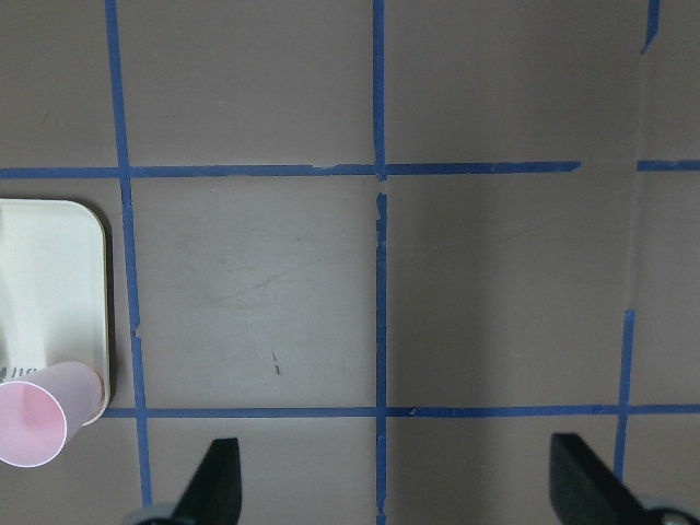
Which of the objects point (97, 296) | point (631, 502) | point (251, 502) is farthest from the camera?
point (251, 502)

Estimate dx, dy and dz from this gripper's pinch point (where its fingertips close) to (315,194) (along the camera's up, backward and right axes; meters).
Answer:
(0.124, -0.316, -0.048)

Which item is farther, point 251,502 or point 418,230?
point 251,502

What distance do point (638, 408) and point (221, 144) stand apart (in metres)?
0.48

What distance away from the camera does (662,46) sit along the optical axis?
1.487ft

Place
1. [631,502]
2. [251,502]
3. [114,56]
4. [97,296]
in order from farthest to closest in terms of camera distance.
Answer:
[251,502]
[97,296]
[114,56]
[631,502]

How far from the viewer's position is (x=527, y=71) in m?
0.46

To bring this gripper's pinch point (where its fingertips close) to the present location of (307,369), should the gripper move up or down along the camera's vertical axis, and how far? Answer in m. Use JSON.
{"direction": "down", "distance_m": 0.046}

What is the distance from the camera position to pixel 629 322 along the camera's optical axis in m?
0.49

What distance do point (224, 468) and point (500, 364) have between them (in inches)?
16.25

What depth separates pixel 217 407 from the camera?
50.9 cm

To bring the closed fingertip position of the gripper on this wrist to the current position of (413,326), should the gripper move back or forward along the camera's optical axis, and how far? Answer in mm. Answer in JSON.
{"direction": "forward", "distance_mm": 334}

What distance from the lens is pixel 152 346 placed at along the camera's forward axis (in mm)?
501

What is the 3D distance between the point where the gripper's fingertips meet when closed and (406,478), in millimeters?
394

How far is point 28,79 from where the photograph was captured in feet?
1.52

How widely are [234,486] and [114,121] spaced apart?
42.6 cm

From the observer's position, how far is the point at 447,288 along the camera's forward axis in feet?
1.60

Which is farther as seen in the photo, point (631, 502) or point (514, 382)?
point (514, 382)

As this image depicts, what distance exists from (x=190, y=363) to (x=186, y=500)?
412mm

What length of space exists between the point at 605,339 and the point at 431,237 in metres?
0.20

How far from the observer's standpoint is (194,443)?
0.52 meters

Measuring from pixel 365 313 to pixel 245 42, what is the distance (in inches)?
10.76

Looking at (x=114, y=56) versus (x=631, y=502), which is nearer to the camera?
(x=631, y=502)

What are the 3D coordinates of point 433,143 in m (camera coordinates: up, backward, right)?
(0.112, -0.468, 0.074)

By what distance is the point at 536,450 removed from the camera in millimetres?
512

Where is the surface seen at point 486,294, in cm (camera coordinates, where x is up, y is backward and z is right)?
(-2.9, -48.8, 12.8)

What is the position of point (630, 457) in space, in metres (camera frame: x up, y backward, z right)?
(-0.196, -0.512, 0.281)
